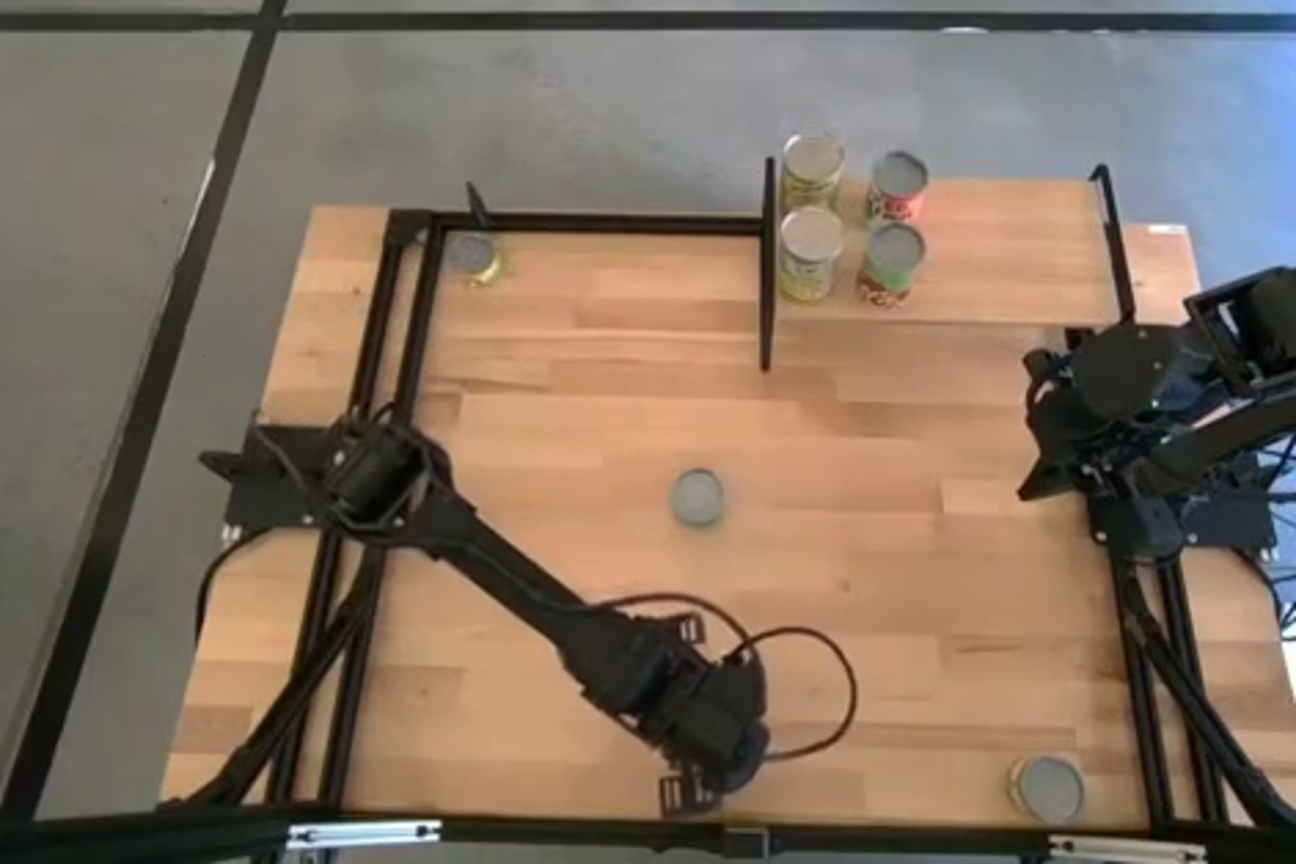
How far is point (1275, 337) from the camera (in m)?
0.569
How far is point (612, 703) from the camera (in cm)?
66.3
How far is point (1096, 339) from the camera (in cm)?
59.4
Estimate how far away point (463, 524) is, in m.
0.656
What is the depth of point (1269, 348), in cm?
57.2
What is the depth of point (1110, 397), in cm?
58.4
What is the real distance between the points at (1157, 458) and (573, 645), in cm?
62.4
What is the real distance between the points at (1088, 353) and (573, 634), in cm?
42.9
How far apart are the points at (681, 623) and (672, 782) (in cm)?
14.4
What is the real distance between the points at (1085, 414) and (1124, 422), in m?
0.030
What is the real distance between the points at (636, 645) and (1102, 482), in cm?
38.3
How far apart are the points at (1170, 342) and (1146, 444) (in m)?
0.128
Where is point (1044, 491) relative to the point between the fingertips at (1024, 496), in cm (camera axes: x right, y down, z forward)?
0.6, -0.9, -2.9
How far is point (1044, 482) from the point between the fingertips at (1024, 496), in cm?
3.3
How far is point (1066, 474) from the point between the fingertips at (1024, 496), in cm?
7.0
